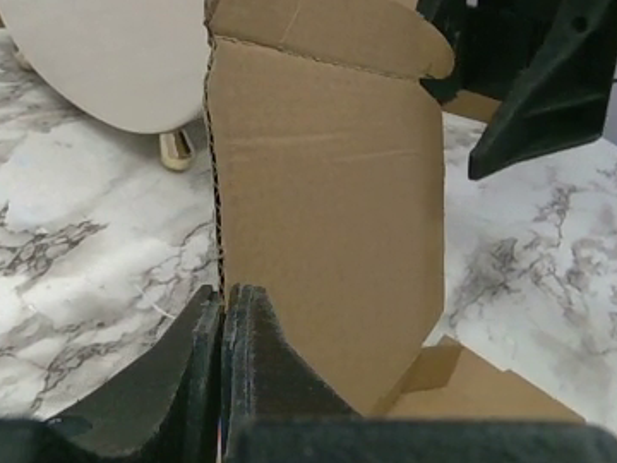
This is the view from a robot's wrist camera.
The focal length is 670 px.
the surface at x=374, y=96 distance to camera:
249 mm.
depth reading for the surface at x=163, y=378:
91 mm.
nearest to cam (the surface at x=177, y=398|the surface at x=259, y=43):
The surface at x=177, y=398.
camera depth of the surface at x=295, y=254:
186 mm.
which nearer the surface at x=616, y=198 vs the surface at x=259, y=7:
The surface at x=259, y=7.
